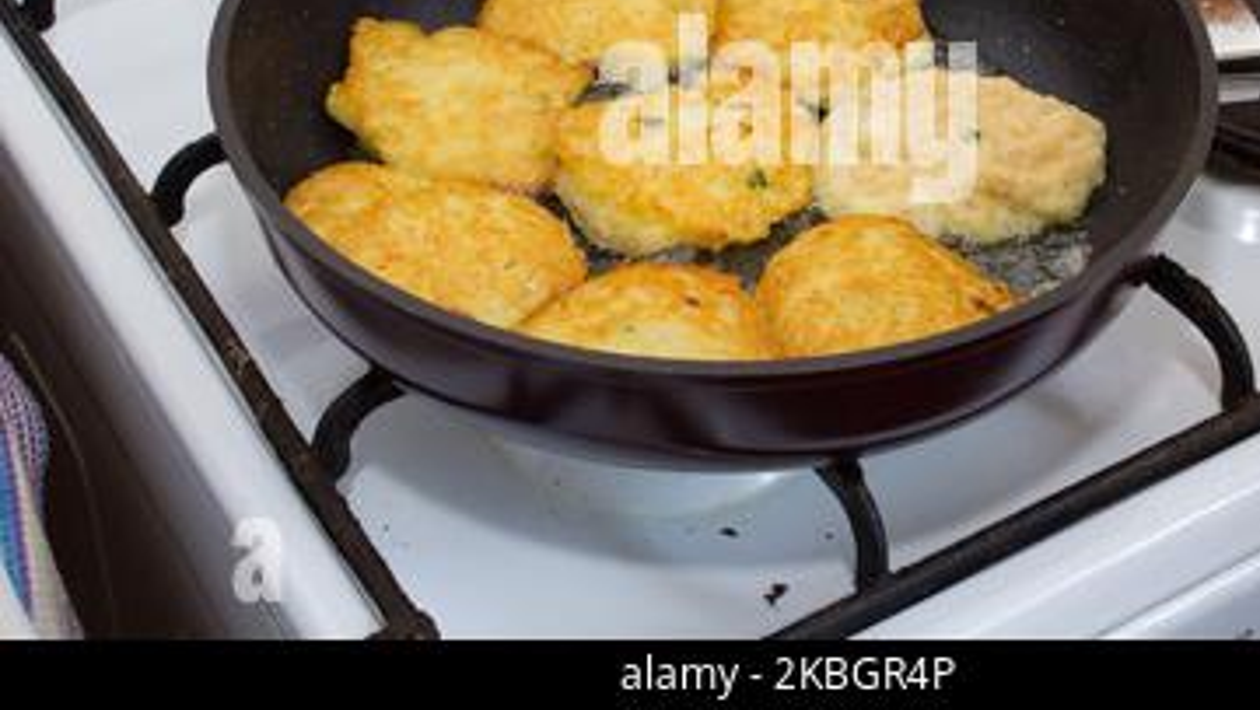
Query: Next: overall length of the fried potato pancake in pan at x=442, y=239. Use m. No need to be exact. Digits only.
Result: 0.09
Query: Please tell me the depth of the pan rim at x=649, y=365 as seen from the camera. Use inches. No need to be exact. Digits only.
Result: 29
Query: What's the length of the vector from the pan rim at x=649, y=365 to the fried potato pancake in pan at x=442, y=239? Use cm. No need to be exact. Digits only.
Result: 11
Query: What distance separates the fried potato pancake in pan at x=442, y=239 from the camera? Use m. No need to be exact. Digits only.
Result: 0.83
